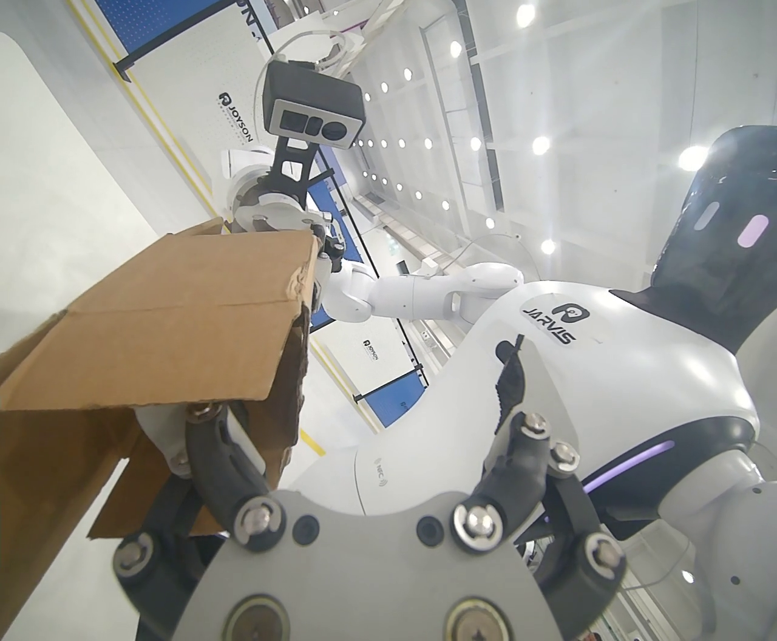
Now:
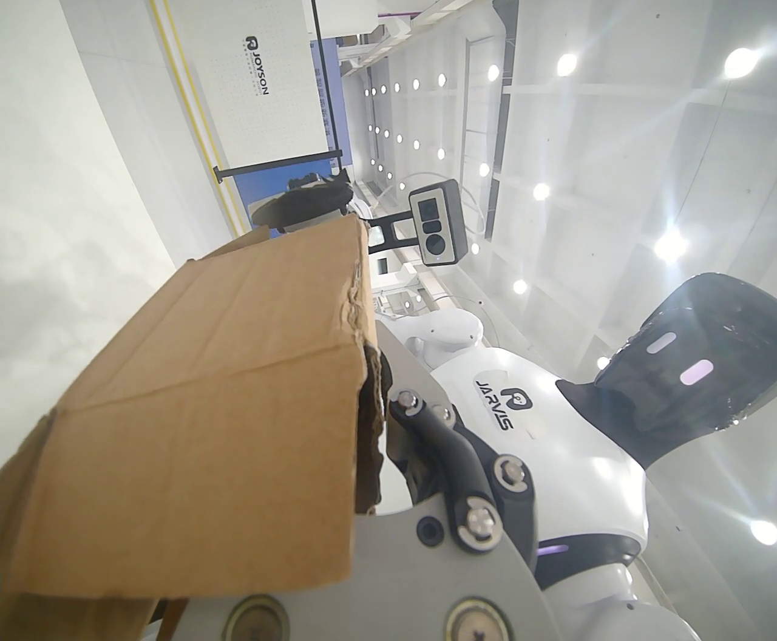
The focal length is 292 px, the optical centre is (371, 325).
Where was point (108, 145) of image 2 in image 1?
[129, 208]
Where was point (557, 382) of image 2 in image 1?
[611, 291]
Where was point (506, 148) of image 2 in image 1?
[491, 115]
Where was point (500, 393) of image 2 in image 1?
[551, 313]
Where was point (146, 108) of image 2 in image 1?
[152, 186]
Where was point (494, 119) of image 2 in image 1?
[470, 92]
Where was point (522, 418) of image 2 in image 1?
[582, 328]
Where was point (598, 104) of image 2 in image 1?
[571, 41]
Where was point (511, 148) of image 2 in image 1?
[496, 114]
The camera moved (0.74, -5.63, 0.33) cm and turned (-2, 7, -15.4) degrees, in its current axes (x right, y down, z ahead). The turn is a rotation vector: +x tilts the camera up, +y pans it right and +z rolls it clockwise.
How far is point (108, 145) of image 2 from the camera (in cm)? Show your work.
Match in image 1: (129, 208)
Lens distortion: too large to triangulate
Depth ≈ 45.9 cm
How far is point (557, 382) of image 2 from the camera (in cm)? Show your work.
Match in image 1: (611, 291)
Lens distortion: too large to triangulate
Depth ≈ 38.1 cm
